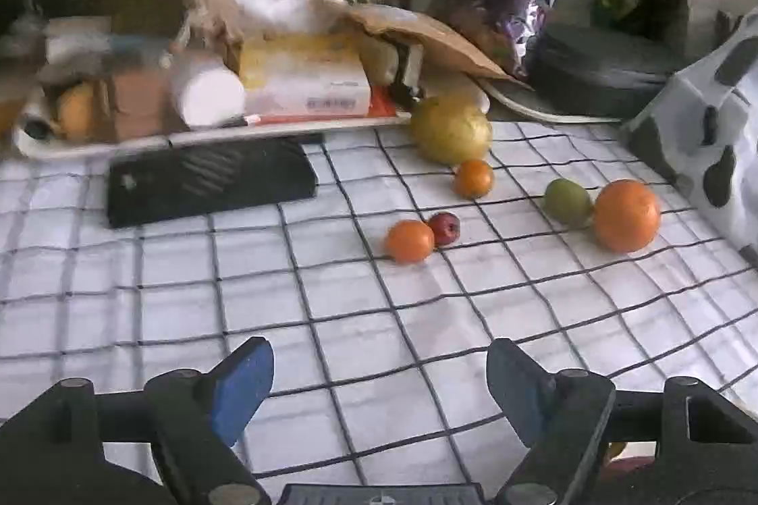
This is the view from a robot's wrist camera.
> In the real world, how wide is the green fruit at (x=567, y=202)?
Edge to edge, the green fruit at (x=567, y=202) spans 38 mm.
> Need depth of the black flat box at (x=210, y=182) from the camera.
In camera coordinates, the black flat box at (x=210, y=182) has a depth of 329 mm.
> Pick the farther one: the small red fruit at (x=444, y=229) or the yellow-green mango at (x=451, y=129).
Of the small red fruit at (x=444, y=229) and the yellow-green mango at (x=451, y=129), the one farther from the camera is the yellow-green mango.
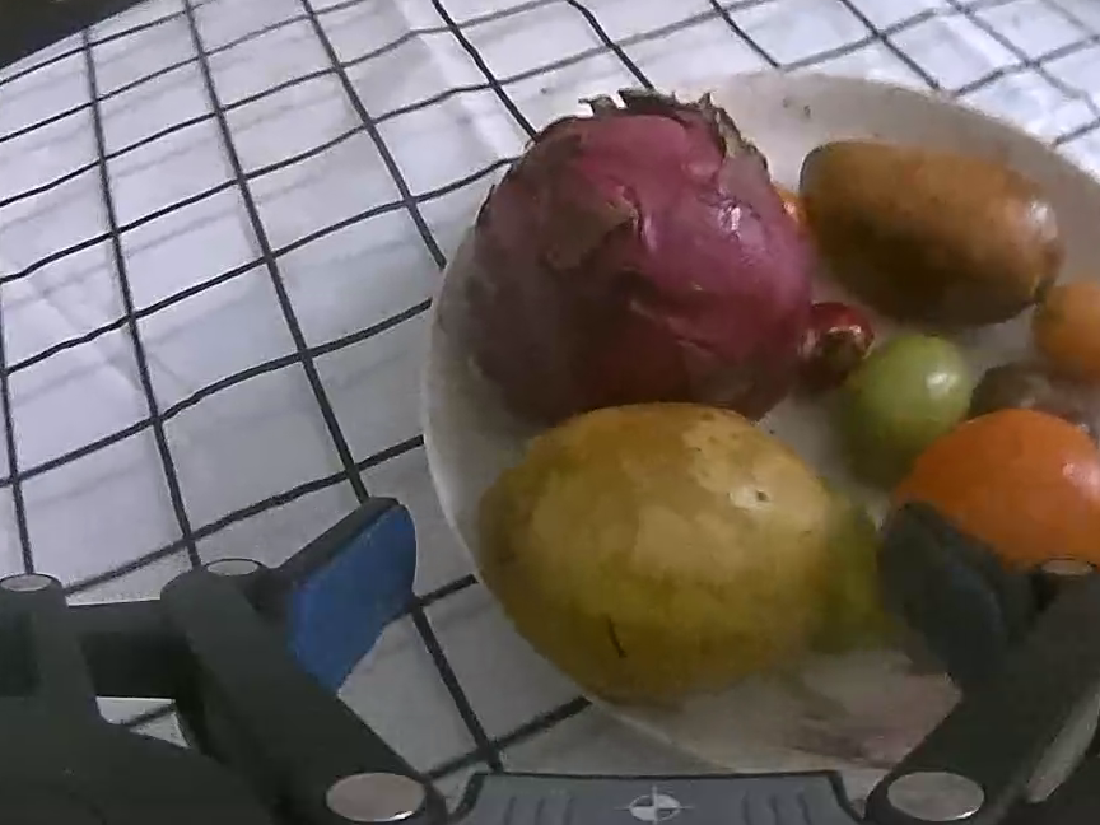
> Need depth of the green tomato at (x=909, y=388) from the camera.
In camera coordinates, the green tomato at (x=909, y=388) has a depth of 213 mm.
> Pick the farther one: the purple-red dragon fruit at (x=648, y=267) or the yellow-green fruit at (x=661, y=548).
Of the purple-red dragon fruit at (x=648, y=267) and the yellow-green fruit at (x=661, y=548), the one farther from the camera is the purple-red dragon fruit.
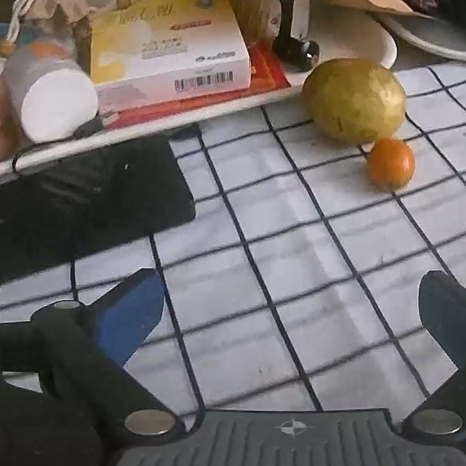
> Need depth of the yellow-green mango at (x=352, y=109) from the camera.
In camera coordinates, the yellow-green mango at (x=352, y=109) has a depth of 282 mm.
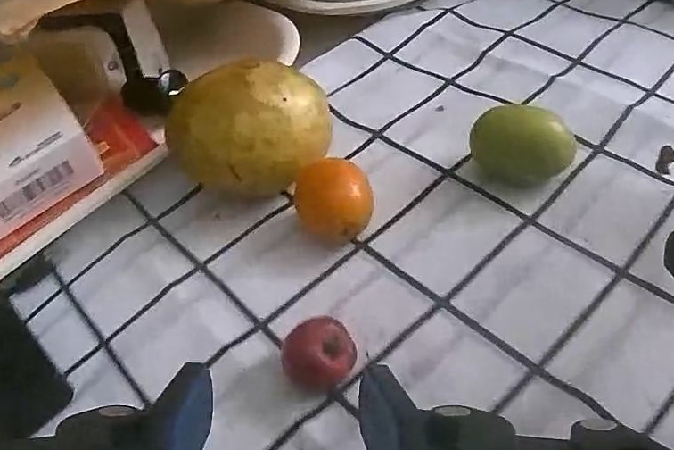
> Need depth of the small red fruit at (x=317, y=353) from the camera.
In camera coordinates, the small red fruit at (x=317, y=353) has a depth of 193 mm.
